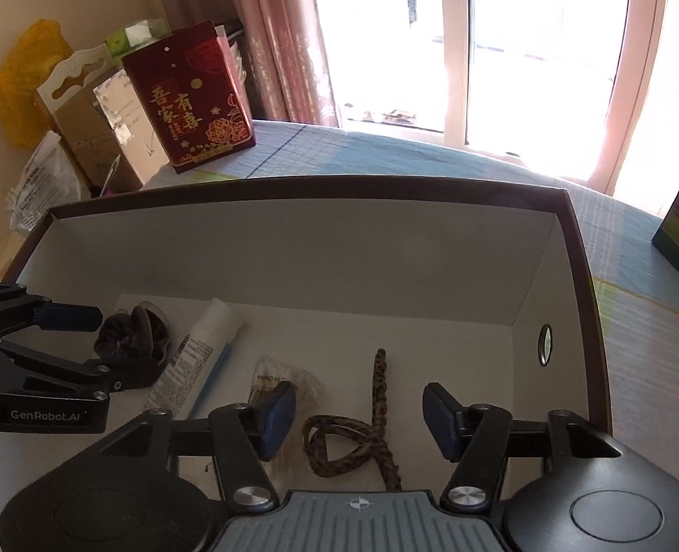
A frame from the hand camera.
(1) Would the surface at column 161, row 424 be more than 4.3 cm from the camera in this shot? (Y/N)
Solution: Y
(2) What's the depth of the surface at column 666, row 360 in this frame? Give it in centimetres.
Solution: 18.3 cm
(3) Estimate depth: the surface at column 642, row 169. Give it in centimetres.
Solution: 80.8 cm
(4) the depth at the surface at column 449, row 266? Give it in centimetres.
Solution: 18.6 cm
